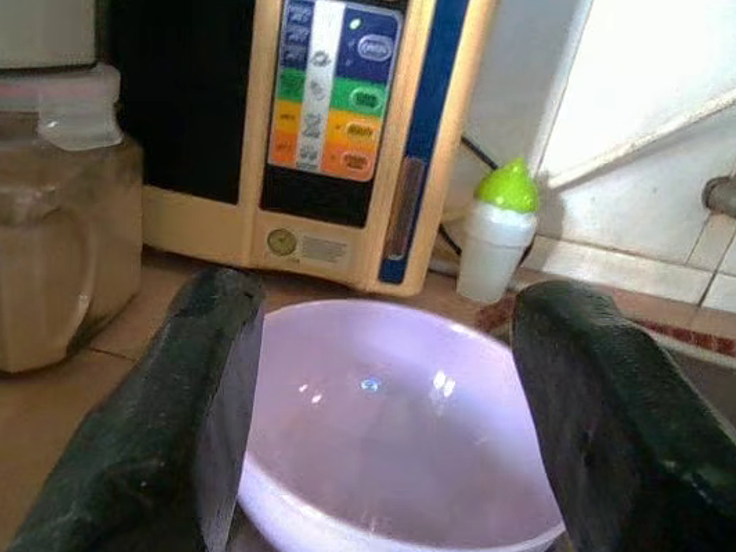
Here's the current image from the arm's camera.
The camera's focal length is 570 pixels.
### At what distance from the camera does the point at (592, 309) appear?
1) 3 inches 2) 2 inches
1) 3 inches

### At what distance from the camera does the point at (47, 172) appear?
1) 9 inches 2) 1 inch 3) 5 inches 4) 3 inches
1) 9 inches

### At what distance from the camera does the point at (245, 177) appear?
1) 1 inch 2) 7 inches 3) 3 inches 4) 14 inches
4) 14 inches

### At what distance from the camera does the point at (616, 57) appear?
1) 31 inches 2) 19 inches
2) 19 inches

### At what distance from the camera does the point at (411, 396) appear?
1) 11 inches 2) 1 inch 3) 2 inches 4) 5 inches
1) 11 inches

